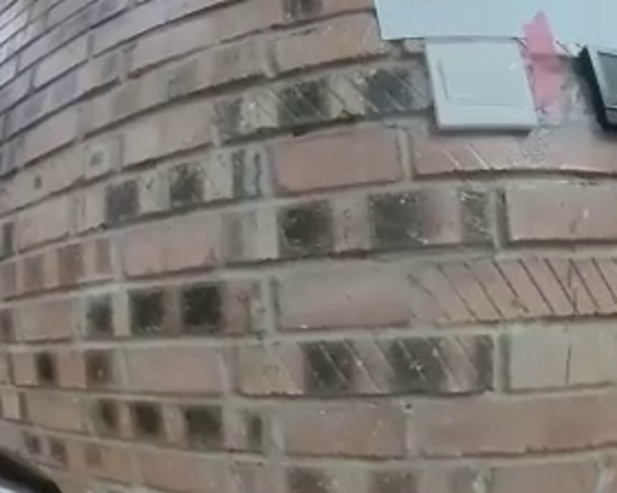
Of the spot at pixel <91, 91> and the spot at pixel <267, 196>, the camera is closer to the spot at pixel <267, 196>.
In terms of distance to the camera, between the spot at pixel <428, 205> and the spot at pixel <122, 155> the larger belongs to the spot at pixel <122, 155>.
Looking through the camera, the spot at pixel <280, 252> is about 300 mm away.
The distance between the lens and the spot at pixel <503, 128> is 279 mm.
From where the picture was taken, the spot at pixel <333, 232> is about 293 mm away.
